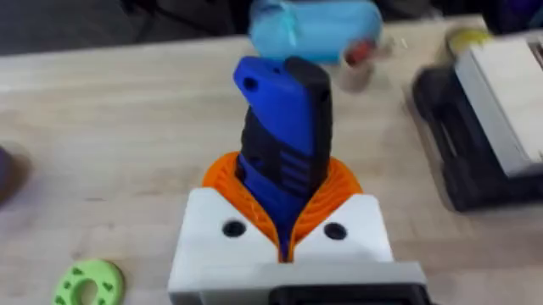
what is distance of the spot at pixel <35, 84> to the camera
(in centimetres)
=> 62.7
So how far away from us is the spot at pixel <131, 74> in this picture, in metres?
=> 0.628
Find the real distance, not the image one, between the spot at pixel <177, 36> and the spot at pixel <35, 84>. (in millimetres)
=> 1232
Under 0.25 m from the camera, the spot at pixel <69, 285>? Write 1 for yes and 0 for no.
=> 0
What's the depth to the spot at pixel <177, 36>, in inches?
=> 68.9
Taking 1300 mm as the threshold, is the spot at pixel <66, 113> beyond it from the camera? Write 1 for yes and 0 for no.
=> 0
